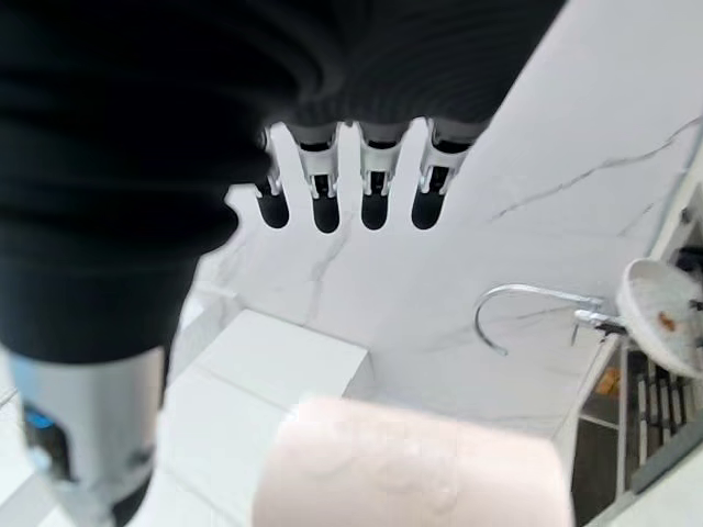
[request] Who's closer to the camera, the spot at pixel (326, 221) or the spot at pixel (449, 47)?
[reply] spot at pixel (449, 47)
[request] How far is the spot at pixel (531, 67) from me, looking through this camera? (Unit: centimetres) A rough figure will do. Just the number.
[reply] 49
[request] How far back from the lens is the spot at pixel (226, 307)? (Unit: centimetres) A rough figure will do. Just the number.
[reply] 114
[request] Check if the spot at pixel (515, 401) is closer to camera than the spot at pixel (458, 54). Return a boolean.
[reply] false
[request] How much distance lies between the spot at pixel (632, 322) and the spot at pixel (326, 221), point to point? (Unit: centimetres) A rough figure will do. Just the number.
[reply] 36
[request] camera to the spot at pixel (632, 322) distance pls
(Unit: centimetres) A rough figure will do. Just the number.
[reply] 37
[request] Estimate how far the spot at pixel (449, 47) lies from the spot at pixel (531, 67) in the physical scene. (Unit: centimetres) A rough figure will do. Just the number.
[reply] 56
